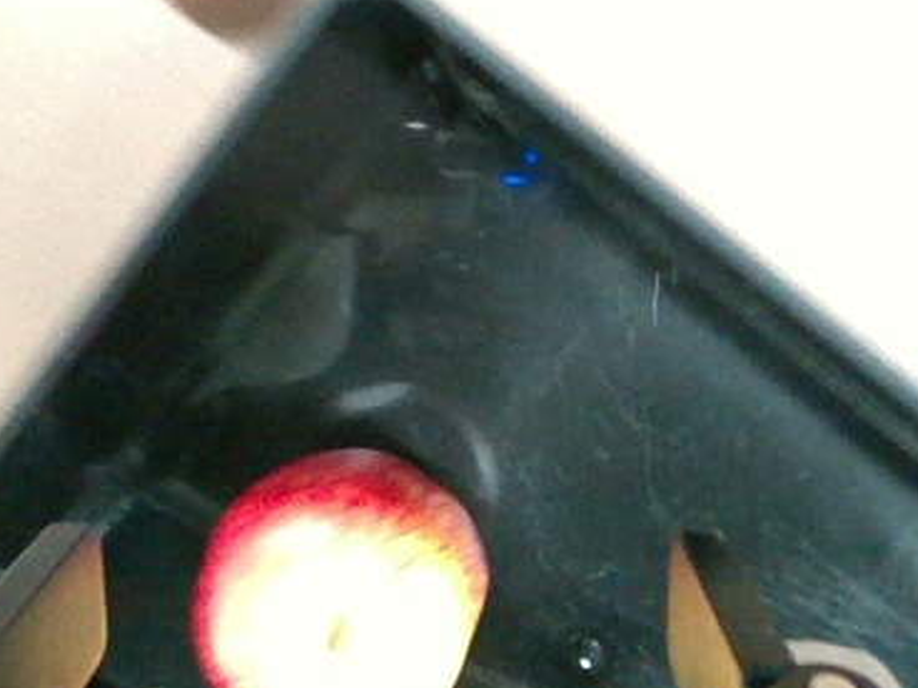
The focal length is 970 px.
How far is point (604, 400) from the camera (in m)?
0.285
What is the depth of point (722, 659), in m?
0.120
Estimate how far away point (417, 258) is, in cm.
28.8
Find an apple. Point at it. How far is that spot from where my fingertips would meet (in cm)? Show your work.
Where the fingertips would meet: pixel (386, 583), depth ≈ 16.4 cm
Apple: pixel (338, 599), depth ≈ 22.7 cm
Forward = object depth − fingertip depth = 22.7 − 16.4 = 6.3 cm
Right of the fingertips ≈ -1.5 cm
Down from the fingertips ≈ 2.8 cm
Distance = √(forward² + right² + down²) = √(6.3² + (-1.5)² + 2.8²) = 7.1 cm
